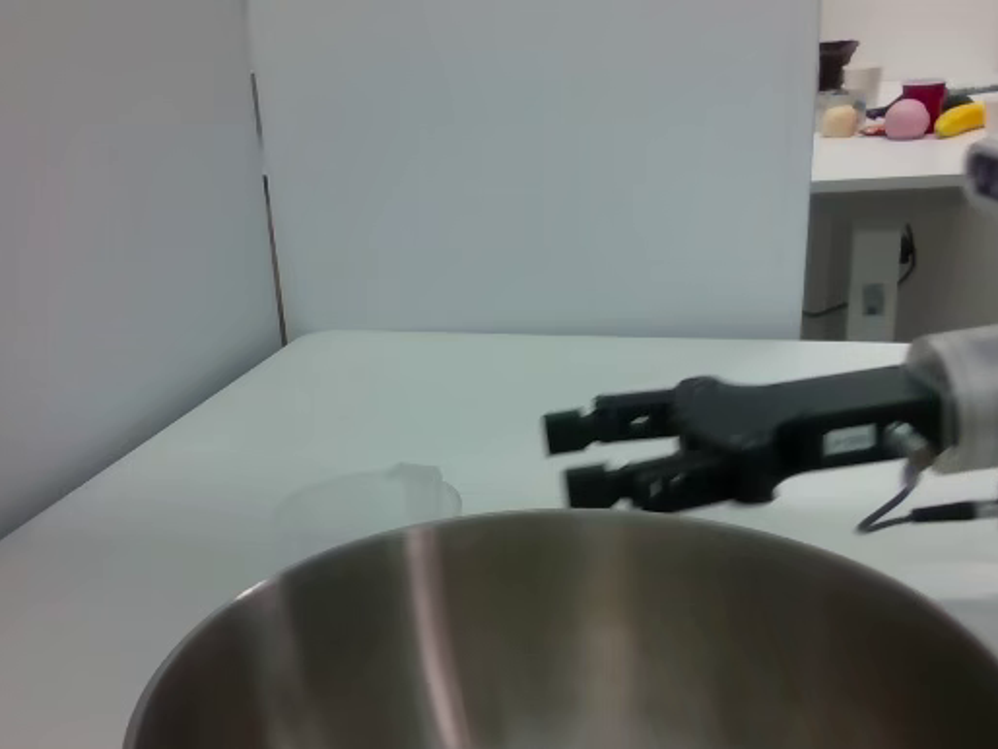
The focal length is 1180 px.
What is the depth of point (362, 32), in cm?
84.3
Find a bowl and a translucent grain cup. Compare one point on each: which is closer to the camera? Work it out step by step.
Bowl: at (558, 621), depth ≈ 40.4 cm
Translucent grain cup: at (362, 509), depth ≈ 60.2 cm
Depths: 40.4 < 60.2
Closer: bowl
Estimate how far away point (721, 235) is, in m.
0.821
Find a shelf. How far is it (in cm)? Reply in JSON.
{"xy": [919, 150], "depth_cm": 171.5}
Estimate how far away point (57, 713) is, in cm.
47.1
